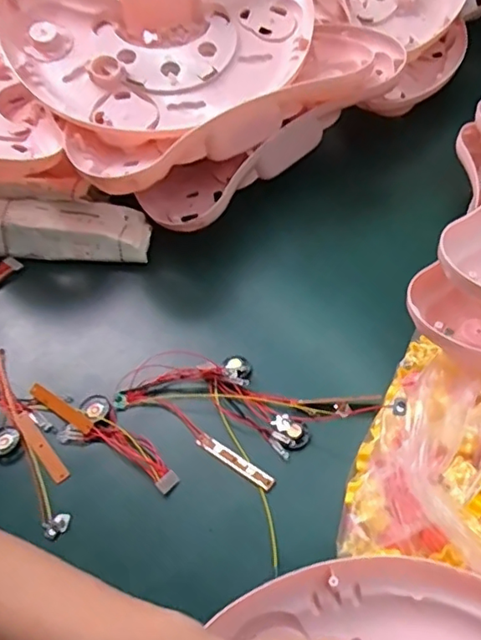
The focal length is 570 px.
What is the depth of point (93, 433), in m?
0.49
